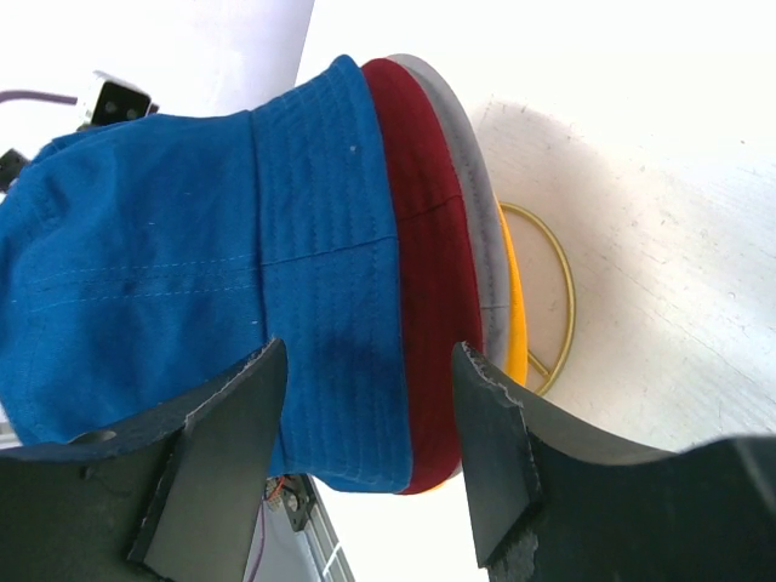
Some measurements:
Reading this photo right to left, which comes first, the dark red hat at pixel (440, 302) or the blue hat at pixel (167, 243)?
The dark red hat.

Which appears later when sweeping across the photo from left to right, the dark red hat at pixel (440, 302) or the blue hat at pixel (167, 243)?
The dark red hat.

